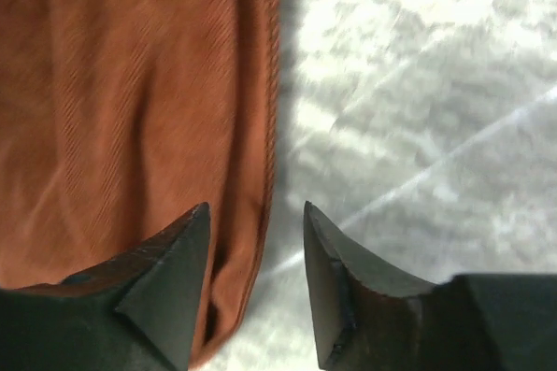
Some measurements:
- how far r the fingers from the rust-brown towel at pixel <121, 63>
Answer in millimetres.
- 86 millimetres.
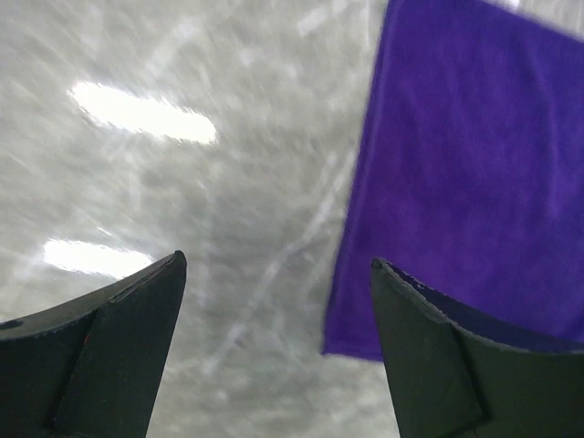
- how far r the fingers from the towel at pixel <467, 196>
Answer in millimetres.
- 200 millimetres.
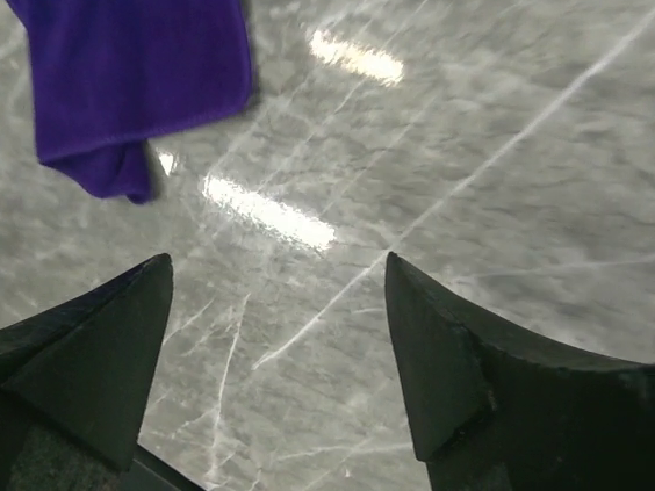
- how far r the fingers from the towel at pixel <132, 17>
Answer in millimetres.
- 207 millimetres.
